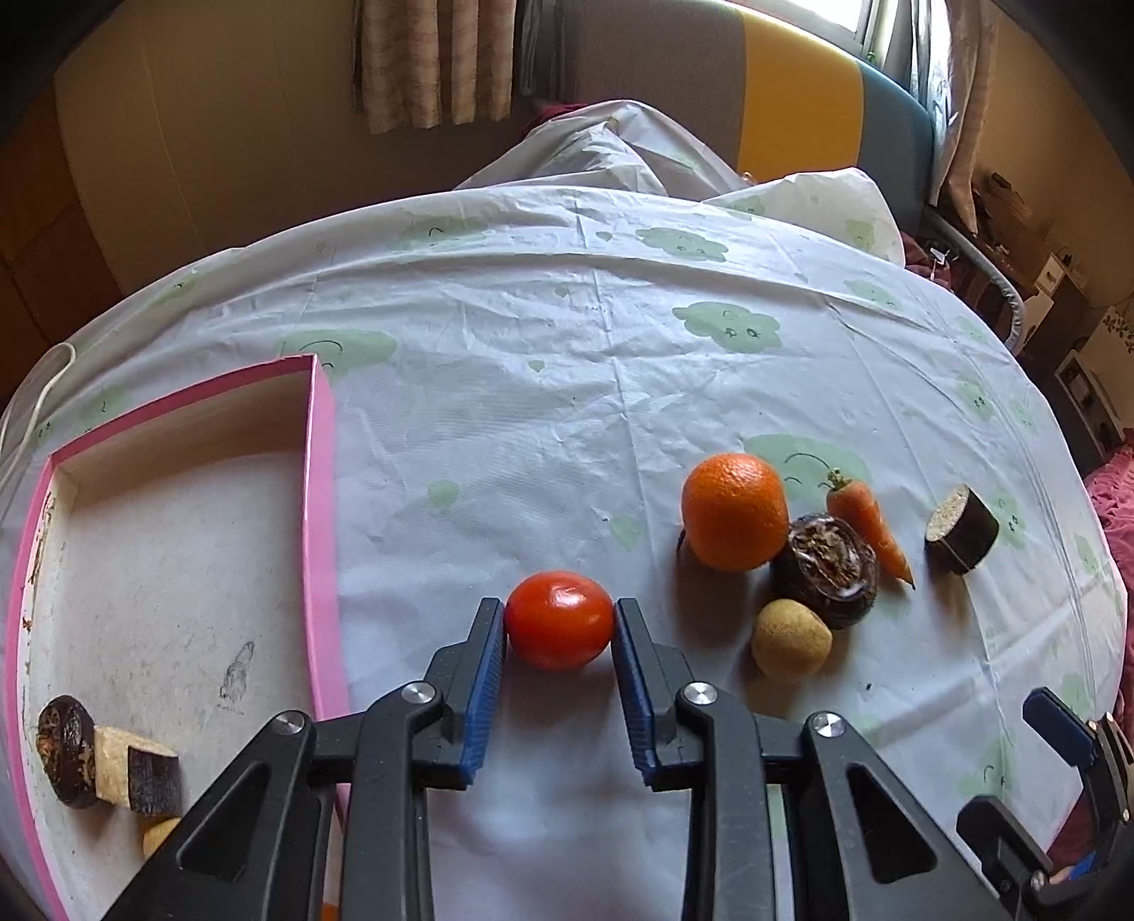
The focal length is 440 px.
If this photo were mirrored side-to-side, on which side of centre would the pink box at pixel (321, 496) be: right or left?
right
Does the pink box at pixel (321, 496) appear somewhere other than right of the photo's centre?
yes
